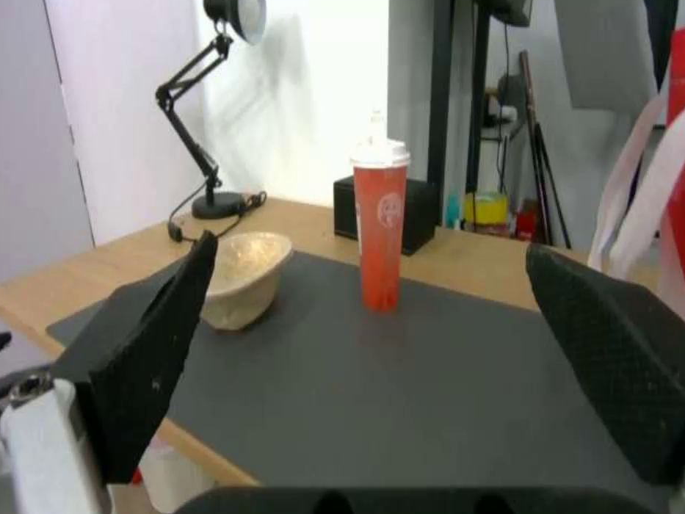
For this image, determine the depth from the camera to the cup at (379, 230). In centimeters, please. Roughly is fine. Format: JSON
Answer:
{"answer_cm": 51}
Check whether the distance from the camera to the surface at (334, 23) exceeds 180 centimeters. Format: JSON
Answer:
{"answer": false}
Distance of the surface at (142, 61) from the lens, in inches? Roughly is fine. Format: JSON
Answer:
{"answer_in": 45}
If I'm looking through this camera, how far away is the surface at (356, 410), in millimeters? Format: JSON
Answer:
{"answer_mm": 386}
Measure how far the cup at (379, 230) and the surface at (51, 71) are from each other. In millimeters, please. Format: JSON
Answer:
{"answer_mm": 1135}
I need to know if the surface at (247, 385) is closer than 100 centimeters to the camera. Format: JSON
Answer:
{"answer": true}
